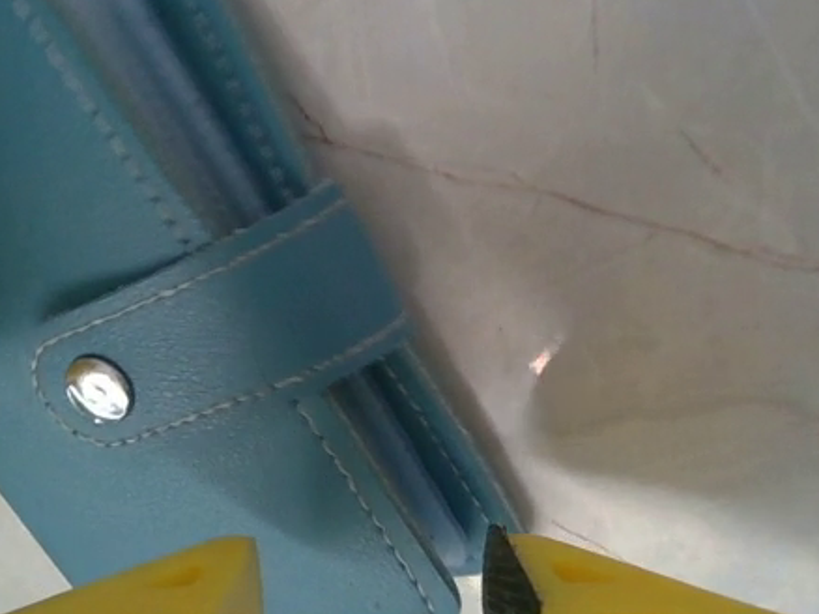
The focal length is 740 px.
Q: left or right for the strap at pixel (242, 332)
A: left
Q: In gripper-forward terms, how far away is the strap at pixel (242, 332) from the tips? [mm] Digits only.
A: 8
